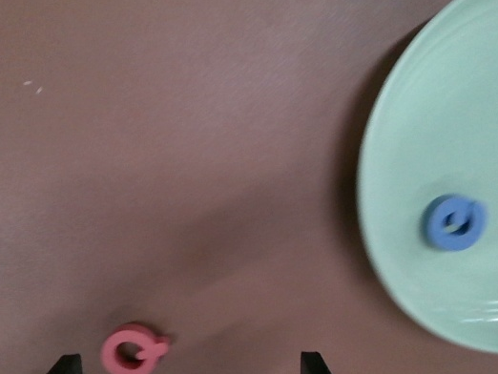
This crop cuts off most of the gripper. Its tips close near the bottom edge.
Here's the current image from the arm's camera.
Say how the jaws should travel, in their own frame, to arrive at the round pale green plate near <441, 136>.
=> Move the gripper 13.4 cm right, 10.3 cm up and 4.6 cm forward.
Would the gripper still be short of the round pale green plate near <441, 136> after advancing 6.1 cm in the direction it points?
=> no
